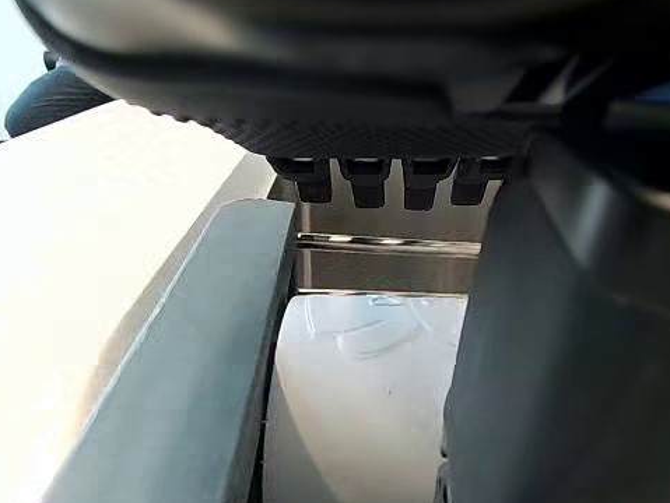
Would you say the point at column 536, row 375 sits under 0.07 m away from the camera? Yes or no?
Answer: Yes.
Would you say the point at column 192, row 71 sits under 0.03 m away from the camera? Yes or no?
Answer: No.
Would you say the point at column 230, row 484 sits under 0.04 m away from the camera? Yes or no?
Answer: No.
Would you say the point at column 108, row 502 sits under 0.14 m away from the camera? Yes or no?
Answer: Yes.
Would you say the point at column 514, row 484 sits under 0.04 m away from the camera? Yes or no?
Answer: No.
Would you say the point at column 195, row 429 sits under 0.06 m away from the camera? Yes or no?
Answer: No.
